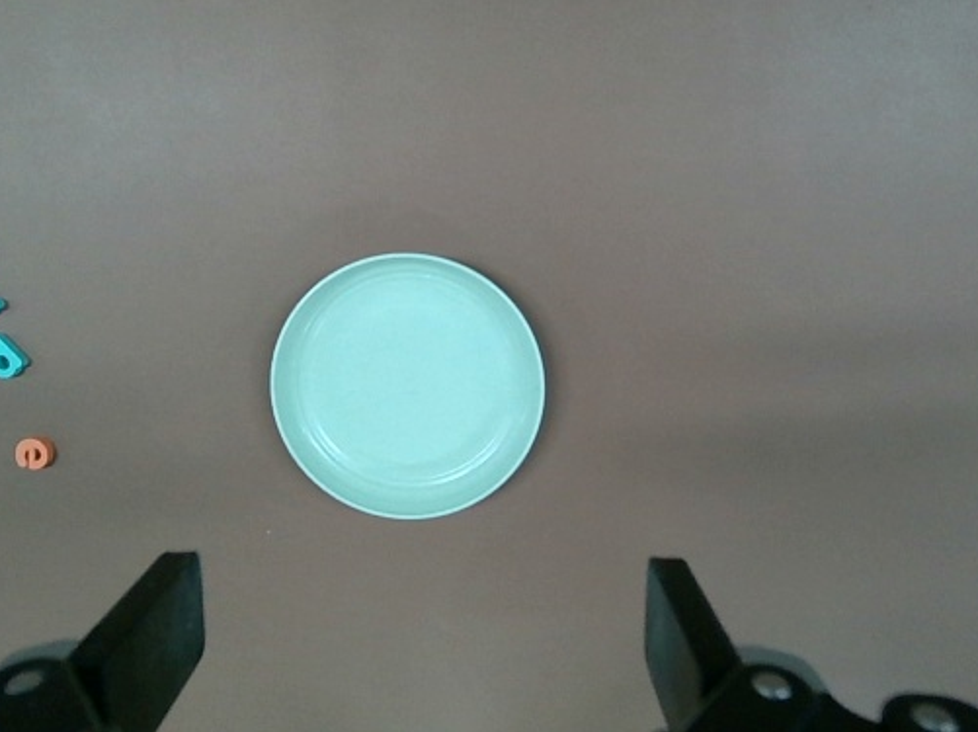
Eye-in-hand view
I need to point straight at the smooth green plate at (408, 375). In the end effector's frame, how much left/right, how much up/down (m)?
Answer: Move 0.039 metres left and 0.043 metres down.
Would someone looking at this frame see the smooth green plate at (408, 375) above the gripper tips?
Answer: Yes.
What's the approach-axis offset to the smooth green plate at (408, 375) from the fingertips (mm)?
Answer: Looks like 398 millimetres.
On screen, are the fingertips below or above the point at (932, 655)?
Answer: The fingertips appear above the point at (932, 655) in the picture.
